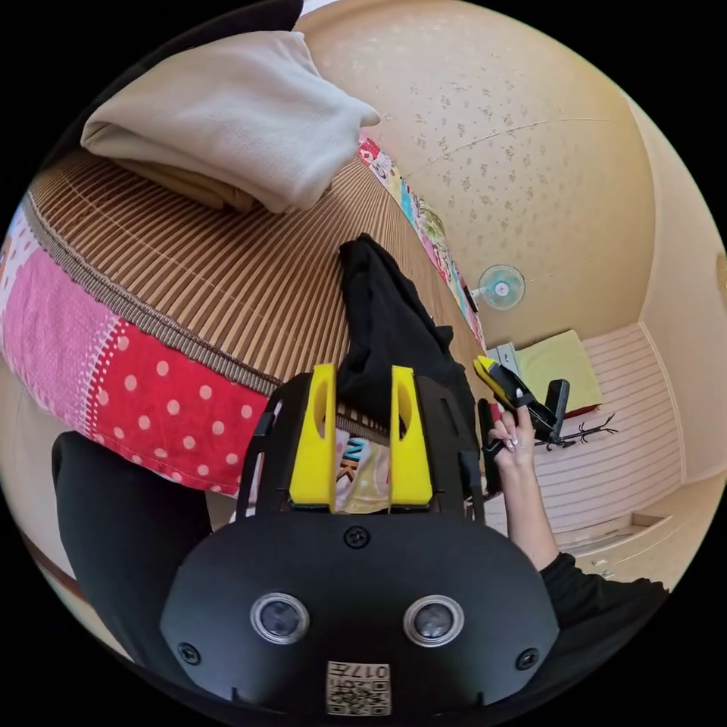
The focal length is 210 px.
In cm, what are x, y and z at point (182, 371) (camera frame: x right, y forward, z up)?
(-11.9, 10.7, 0.0)

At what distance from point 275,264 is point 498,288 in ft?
6.029

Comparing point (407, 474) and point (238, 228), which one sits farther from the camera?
point (238, 228)

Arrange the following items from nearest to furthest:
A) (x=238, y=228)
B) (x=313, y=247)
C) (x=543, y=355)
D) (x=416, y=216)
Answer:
(x=238, y=228), (x=313, y=247), (x=416, y=216), (x=543, y=355)

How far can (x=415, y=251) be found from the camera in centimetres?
69.6

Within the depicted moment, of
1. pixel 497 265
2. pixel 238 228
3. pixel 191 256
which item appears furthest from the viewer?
pixel 497 265

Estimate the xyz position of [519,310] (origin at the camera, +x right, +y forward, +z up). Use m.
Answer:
(1.662, 1.934, 0.657)

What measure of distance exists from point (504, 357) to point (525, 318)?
1.766ft

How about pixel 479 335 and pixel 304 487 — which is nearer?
pixel 304 487

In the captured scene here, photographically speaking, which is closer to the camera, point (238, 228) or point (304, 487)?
point (304, 487)

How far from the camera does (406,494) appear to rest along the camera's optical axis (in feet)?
0.204

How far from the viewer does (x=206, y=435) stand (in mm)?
116

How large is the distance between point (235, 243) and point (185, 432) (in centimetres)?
16.9

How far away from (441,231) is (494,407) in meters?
1.158

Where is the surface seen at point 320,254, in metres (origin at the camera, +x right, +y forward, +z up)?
(-0.062, 0.254, 0.154)

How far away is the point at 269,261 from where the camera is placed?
0.609 ft

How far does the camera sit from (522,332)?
2174 mm

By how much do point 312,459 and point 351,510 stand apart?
0.697 ft

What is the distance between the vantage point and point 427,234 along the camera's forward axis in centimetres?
112.6

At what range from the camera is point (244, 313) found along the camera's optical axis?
151 mm

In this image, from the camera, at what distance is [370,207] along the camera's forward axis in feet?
1.551

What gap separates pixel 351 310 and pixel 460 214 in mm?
1716

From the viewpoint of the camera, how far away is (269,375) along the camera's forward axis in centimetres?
15.4
